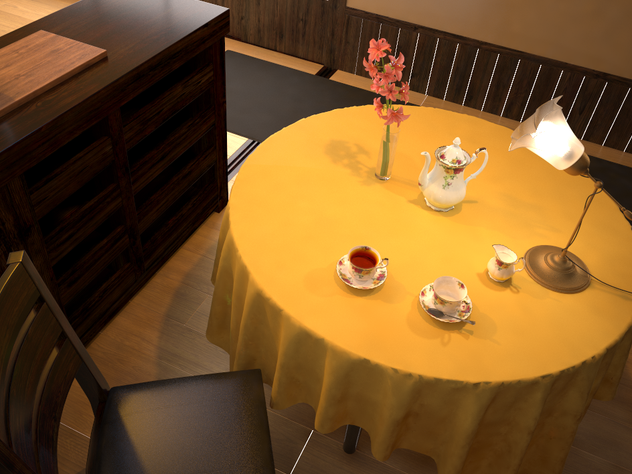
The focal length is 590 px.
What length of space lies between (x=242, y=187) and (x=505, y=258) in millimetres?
841

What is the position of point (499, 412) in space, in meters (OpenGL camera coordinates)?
(0.47, -0.45, -1.53)

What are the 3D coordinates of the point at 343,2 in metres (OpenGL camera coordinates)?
(0.17, 1.49, -3.74)

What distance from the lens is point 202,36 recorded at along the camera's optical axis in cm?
216

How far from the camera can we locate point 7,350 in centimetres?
120

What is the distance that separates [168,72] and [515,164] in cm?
127

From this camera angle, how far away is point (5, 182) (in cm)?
155

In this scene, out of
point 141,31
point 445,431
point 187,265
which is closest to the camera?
point 445,431

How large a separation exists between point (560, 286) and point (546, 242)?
0.20m

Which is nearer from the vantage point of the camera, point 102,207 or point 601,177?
point 102,207

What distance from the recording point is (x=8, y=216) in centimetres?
162

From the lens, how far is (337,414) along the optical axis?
5.22 ft

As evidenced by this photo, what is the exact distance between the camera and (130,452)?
1463mm

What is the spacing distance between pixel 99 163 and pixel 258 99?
190 centimetres

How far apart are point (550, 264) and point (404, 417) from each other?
24.6 inches

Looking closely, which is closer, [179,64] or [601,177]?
[179,64]

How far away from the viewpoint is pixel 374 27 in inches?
148

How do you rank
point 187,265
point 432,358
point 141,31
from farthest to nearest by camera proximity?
point 187,265 → point 141,31 → point 432,358

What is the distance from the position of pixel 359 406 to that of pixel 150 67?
126cm

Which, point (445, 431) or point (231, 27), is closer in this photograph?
point (445, 431)

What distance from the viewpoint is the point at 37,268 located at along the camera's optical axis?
5.90ft

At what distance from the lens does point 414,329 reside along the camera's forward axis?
5.05 feet

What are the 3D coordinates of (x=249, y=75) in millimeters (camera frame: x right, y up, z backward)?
(-437, 1057, -3878)
